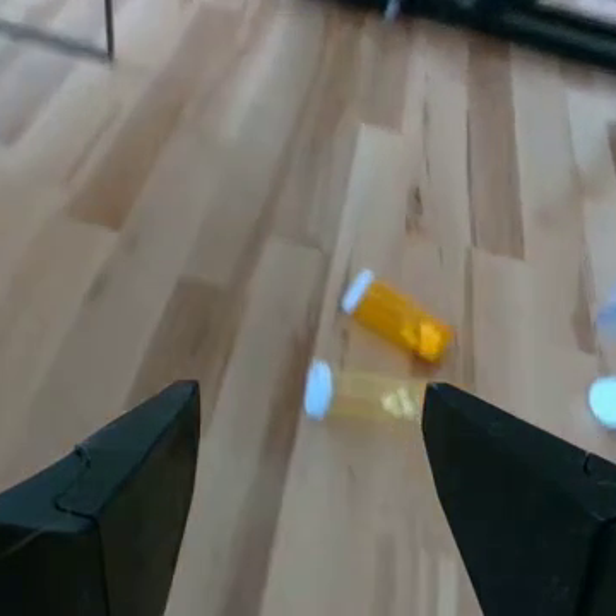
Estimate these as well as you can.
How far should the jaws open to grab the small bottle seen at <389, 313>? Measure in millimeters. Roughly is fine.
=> 26 mm.
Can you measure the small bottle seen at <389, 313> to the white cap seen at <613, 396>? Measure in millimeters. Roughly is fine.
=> 133 mm.
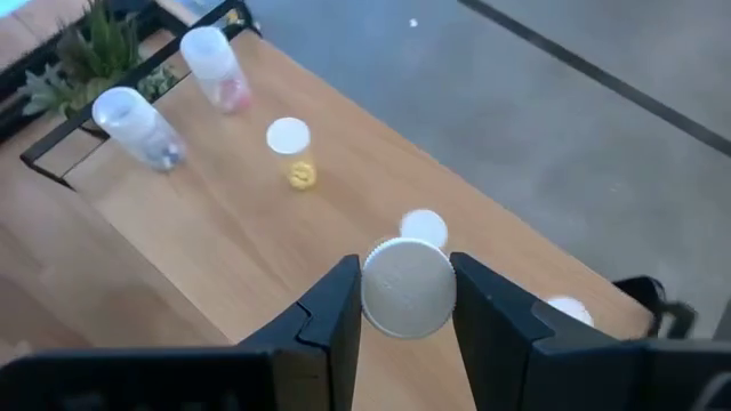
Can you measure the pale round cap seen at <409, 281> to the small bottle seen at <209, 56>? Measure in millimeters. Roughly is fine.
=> 236 mm.
